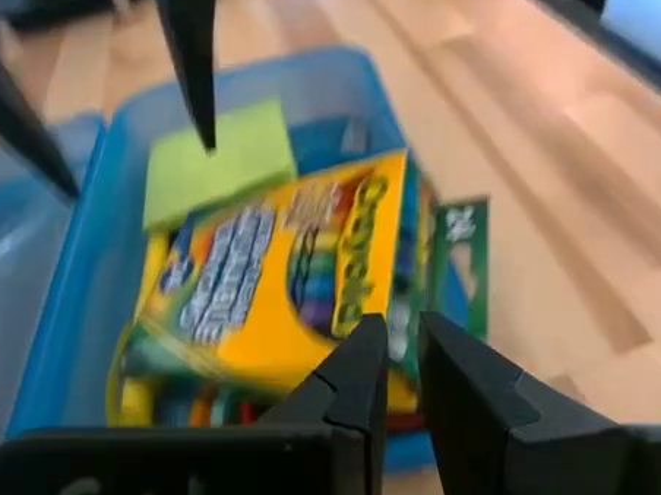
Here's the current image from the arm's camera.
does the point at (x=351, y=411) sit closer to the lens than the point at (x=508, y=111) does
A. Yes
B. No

A. Yes

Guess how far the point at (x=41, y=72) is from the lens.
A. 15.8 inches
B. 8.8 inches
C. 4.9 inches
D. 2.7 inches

A. 15.8 inches

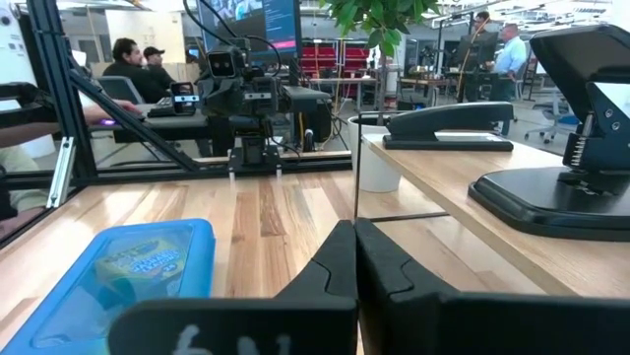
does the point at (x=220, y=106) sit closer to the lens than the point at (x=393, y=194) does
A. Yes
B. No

A. Yes

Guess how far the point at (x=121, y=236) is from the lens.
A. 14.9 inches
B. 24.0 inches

A. 14.9 inches

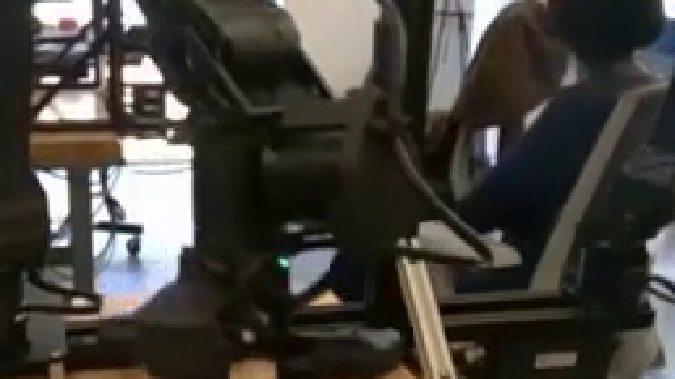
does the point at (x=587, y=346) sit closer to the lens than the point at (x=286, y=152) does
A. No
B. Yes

A. No

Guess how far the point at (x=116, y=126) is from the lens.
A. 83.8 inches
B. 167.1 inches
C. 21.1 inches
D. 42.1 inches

A. 83.8 inches

